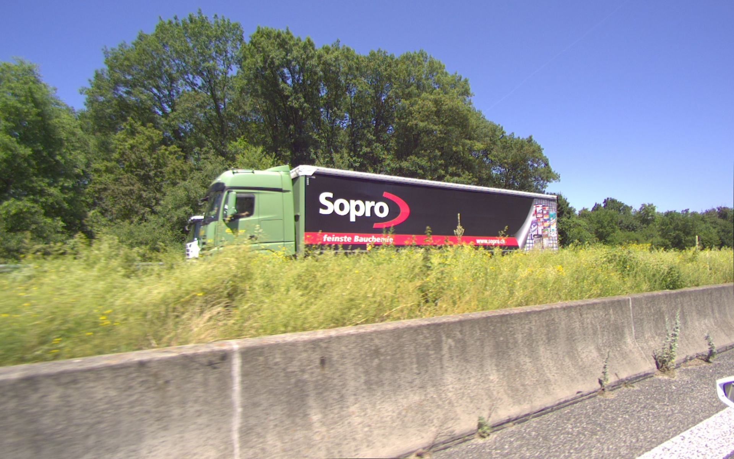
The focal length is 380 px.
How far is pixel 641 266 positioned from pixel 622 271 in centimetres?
37

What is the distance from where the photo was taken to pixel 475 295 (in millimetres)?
3797

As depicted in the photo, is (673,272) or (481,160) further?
(481,160)

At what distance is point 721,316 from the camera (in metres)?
5.80

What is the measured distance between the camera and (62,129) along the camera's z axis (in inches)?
960

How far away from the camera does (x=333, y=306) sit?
276 cm

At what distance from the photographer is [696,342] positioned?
194 inches

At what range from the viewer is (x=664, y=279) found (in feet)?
17.2

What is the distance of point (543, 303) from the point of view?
3.65m

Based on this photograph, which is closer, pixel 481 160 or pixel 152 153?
pixel 152 153

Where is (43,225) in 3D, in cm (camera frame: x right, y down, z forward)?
(-1777, -37, 2049)

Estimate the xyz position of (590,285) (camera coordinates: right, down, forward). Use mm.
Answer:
(2802, 653, 4782)

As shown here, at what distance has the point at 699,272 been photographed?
6.31m

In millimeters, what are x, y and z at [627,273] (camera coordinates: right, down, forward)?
(3608, 558, 5276)

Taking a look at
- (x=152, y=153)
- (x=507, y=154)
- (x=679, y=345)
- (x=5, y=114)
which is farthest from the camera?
(x=507, y=154)

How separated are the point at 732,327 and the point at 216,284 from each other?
730cm

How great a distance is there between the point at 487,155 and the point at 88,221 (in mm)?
60727

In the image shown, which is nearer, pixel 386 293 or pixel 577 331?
pixel 386 293

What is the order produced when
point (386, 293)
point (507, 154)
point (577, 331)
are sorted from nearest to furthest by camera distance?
point (386, 293)
point (577, 331)
point (507, 154)

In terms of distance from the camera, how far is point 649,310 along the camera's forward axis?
15.4 feet

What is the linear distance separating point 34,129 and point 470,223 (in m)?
25.2

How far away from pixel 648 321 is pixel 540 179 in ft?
227

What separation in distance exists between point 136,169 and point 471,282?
104ft
